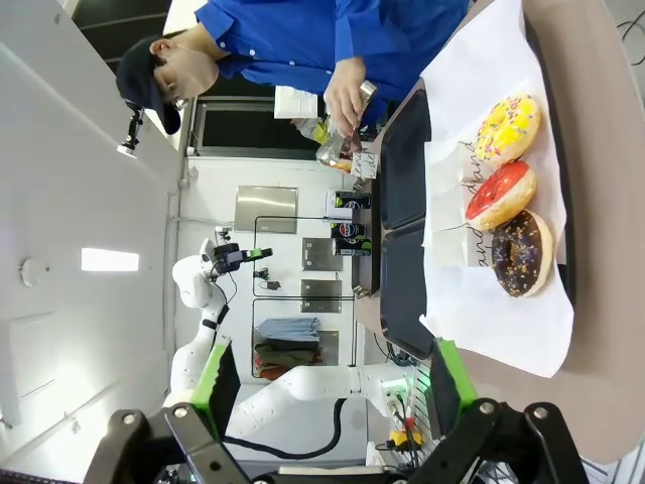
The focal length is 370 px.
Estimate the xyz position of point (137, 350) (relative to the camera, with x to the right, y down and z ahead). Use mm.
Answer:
(-1747, 952, 3042)

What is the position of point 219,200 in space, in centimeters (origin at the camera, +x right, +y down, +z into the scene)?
(-123.1, -58.0, 417.9)

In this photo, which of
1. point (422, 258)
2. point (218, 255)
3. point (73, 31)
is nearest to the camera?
point (422, 258)

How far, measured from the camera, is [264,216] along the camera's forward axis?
13.809 feet

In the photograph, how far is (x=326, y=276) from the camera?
4182 millimetres

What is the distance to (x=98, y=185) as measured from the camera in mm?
2479

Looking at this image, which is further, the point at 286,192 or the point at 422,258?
the point at 286,192

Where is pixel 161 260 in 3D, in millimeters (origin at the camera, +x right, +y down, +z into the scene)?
(-1731, 123, 3657)

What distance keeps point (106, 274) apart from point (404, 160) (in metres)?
2.69

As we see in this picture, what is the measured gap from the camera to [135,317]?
3050mm

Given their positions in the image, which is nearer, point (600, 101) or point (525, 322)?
point (600, 101)

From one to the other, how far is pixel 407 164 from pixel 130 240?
2.99m

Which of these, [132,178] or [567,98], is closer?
[567,98]

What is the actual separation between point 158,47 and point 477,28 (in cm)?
59.6

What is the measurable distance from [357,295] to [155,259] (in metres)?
3.00

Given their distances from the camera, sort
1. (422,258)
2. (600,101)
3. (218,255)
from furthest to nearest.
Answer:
(218,255) > (422,258) > (600,101)

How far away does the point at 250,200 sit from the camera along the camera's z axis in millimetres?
4216

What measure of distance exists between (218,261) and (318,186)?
11.002 ft

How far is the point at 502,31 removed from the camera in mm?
347

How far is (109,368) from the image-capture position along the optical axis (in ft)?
8.28

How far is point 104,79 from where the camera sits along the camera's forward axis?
2349 mm

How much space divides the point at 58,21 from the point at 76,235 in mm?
1545

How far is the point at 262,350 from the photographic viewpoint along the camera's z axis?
3855 mm
